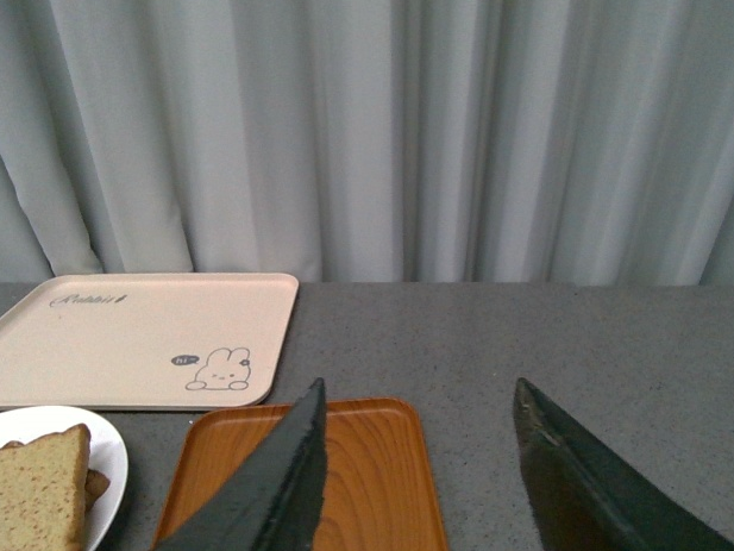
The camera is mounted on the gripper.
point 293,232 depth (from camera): 26.4 in
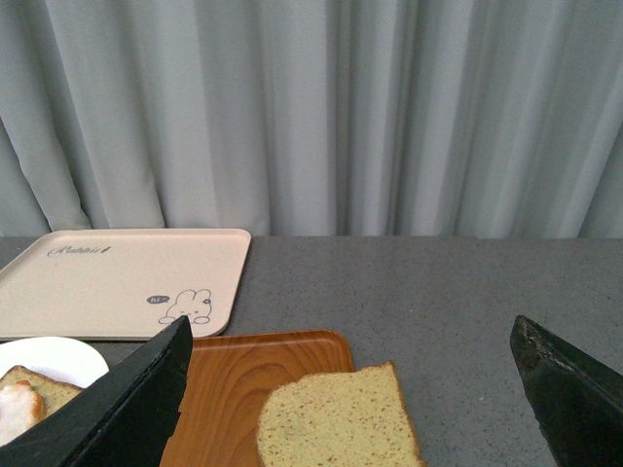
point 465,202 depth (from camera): 28.1 in
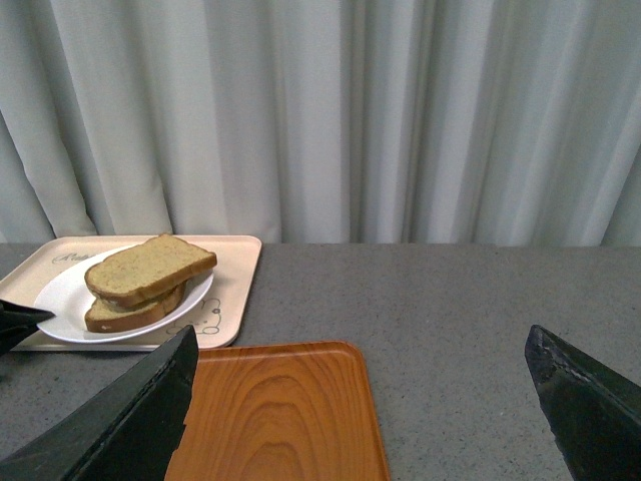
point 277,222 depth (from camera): 27.4 in
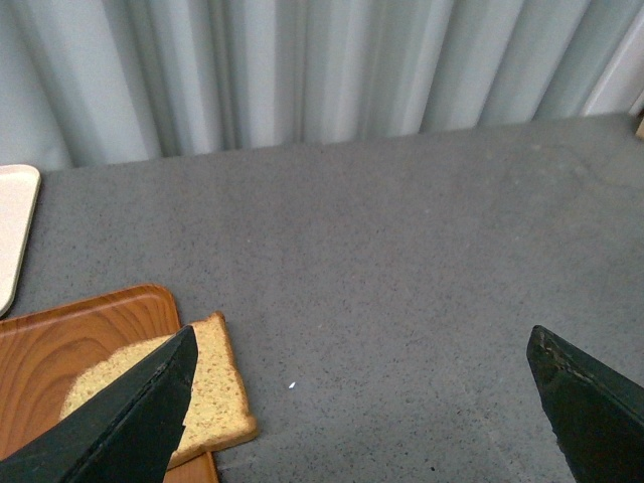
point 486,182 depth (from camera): 24.2 in
